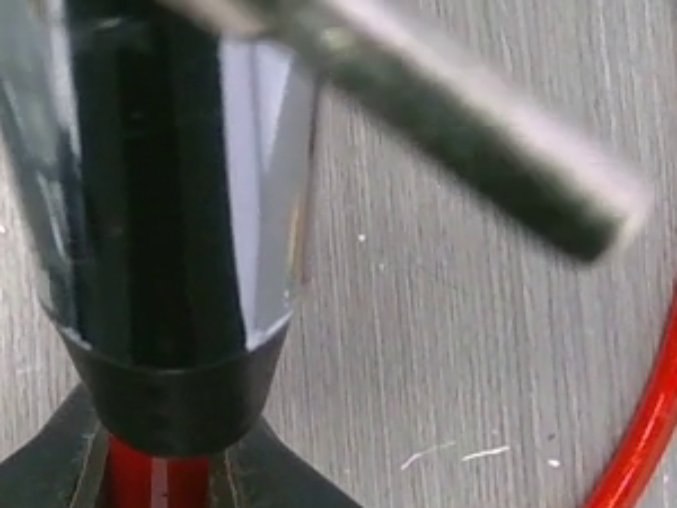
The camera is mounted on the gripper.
Report the depth value at the spot at pixel 596,439. (Unit: centimeters) Format: JSON
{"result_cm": 32.7}
From the camera, how far is the spot at pixel 429,177 (centimeters)? Format: JSON
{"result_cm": 31.3}
The spot at pixel 199,506 and the spot at pixel 572,378: which of them is farther from the lens? Format: JSON
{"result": "spot at pixel 572,378"}
Guess how far the spot at pixel 337,235 is from the lens. (Unit: centimeters) Format: JSON
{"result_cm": 30.4}
Less than 20 cm from the camera: is that where the spot at pixel 289,493 is? Format: JSON
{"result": true}
Report the depth value at the spot at pixel 452,475. (Unit: centimeters) Format: JSON
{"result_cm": 31.3}
